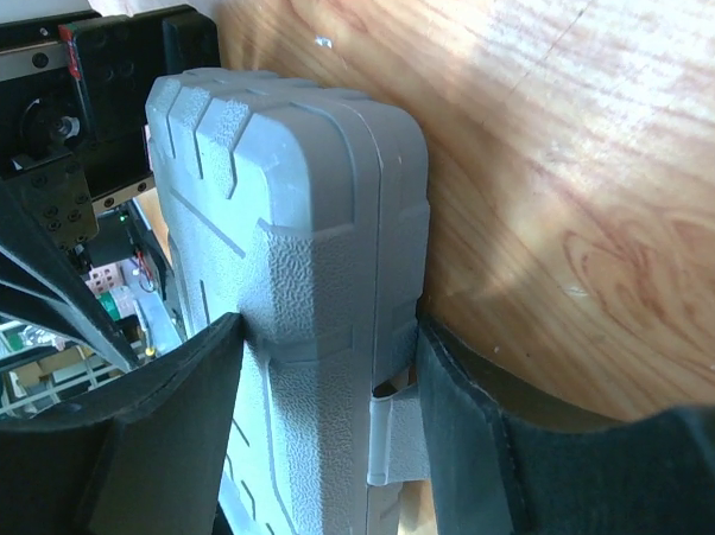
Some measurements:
- Compared with the spot at pixel <430, 454>, is the spot at pixel <672, 32> closer to the camera?
= Yes
- Which lies at a shorter distance from the camera: the spot at pixel <598, 389> or the spot at pixel <386, 332>?
= spot at pixel <598, 389>
- What's the front-to-back distance from the spot at pixel <625, 310> to the spot at pixel <372, 276>, relative to the camera in inches? Number only.
= 1.0
- So how far away from us is the spot at pixel <637, 237> in this picture in inches? Number only.
= 3.4
